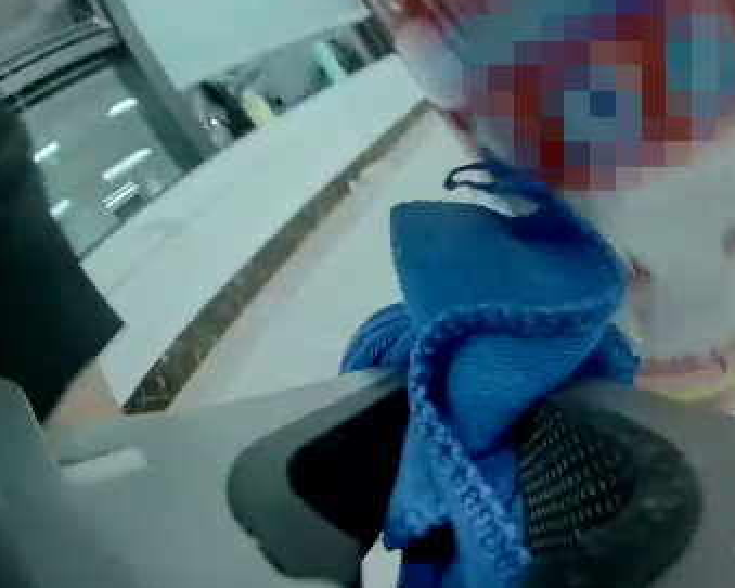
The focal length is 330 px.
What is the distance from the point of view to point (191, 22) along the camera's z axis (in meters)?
1.146

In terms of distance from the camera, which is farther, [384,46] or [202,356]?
[384,46]

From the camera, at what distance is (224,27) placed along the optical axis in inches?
48.86

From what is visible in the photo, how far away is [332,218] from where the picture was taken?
114.9 cm

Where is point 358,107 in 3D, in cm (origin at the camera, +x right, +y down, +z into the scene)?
(-7.4, -79.4, 130.5)

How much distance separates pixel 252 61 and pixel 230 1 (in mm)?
353

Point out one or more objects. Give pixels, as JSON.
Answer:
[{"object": "cloth", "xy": [488, 315]}]

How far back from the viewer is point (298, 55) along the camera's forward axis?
1.504 m

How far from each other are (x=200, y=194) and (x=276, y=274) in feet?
1.048

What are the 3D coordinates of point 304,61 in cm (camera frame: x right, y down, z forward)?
(-41.1, -119.9, 153.4)

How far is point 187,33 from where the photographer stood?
3.746 ft

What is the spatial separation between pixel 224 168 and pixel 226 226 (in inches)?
7.05

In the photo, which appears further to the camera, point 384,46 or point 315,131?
point 384,46

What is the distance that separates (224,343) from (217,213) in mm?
358

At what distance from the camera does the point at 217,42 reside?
4.051ft

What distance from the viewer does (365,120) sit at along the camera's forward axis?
132.7 centimetres

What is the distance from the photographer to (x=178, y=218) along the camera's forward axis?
88.7 cm
